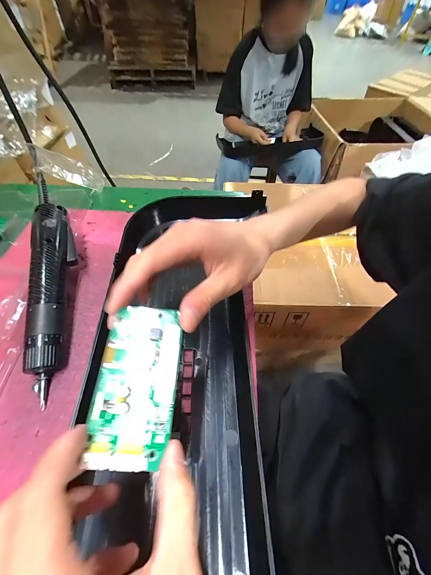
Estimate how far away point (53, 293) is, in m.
0.249
